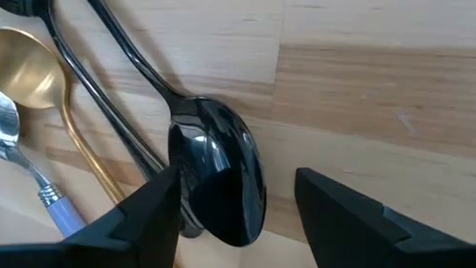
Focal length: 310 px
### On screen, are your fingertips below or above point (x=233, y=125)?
Below

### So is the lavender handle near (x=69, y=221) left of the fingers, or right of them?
Left

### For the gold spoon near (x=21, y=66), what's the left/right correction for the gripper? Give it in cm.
Left: 9.5 centimetres

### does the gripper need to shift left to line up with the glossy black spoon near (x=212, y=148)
Yes

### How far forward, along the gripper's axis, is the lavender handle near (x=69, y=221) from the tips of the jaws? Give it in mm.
33 millimetres

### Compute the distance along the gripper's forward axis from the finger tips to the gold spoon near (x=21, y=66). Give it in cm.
3.8 centimetres

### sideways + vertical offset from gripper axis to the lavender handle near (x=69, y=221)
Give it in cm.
Left: 8.5 centimetres, down: 4.4 centimetres

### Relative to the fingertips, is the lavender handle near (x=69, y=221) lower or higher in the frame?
Lower

